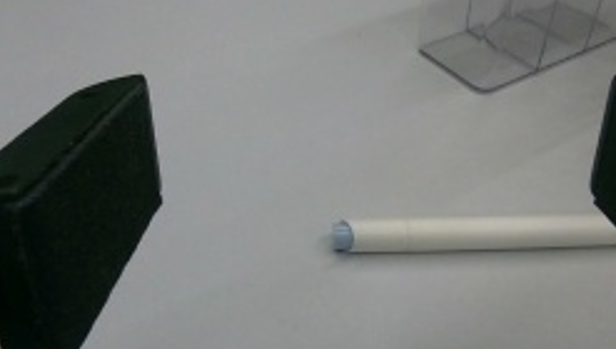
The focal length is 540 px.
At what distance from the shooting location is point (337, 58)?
327mm

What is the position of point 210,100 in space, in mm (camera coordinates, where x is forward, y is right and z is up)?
(300, -53, 41)

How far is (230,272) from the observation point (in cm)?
21.6

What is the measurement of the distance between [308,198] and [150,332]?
0.274 feet

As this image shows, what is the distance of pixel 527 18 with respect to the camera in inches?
10.86

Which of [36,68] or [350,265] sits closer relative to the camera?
[350,265]

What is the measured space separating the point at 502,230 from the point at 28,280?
0.182m

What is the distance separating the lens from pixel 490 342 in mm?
189

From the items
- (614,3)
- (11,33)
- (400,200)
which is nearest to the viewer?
(400,200)

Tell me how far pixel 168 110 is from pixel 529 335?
0.674 ft

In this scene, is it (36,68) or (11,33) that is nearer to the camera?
(36,68)

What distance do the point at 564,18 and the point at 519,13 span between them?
0.040 metres

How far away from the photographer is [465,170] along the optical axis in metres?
0.251

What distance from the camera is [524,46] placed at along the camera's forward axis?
0.288 m

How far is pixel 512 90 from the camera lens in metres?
0.296

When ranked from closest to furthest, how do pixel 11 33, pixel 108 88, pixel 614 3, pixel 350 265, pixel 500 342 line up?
1. pixel 108 88
2. pixel 500 342
3. pixel 350 265
4. pixel 614 3
5. pixel 11 33

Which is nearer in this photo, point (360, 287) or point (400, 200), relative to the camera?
point (360, 287)

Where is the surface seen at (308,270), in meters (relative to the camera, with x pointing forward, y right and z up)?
(0.214, 0.000, -0.037)

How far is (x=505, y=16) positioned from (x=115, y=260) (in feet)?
0.807

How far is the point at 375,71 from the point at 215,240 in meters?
0.146

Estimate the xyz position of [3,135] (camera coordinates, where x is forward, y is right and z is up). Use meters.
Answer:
(0.283, -0.154, 0.020)

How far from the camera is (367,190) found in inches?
9.60

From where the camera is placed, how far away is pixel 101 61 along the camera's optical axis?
0.334 m
